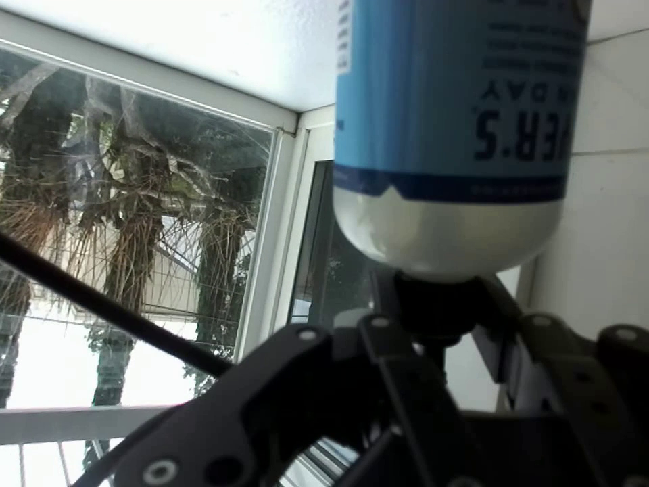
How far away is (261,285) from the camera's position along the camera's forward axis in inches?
22.72

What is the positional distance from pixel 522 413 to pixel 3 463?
40.0 cm

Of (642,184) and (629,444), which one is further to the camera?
(642,184)

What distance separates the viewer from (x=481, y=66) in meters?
0.105

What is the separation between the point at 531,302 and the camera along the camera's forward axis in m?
0.292

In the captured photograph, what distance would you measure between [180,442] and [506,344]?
0.292 feet

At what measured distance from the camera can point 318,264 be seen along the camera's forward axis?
531mm

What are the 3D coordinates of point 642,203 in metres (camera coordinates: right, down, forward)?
(0.162, -0.020, 0.249)

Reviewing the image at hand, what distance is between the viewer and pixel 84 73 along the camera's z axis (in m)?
0.467

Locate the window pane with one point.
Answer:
(105, 224)

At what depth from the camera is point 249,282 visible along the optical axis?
0.581 m

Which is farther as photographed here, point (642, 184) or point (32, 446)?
point (32, 446)

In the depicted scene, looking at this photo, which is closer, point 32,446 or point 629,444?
point 629,444

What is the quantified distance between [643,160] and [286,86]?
1.029ft

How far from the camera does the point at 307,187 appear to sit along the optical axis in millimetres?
543

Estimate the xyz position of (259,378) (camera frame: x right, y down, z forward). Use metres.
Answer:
(-0.013, 0.028, 0.103)

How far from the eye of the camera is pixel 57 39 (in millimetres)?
435
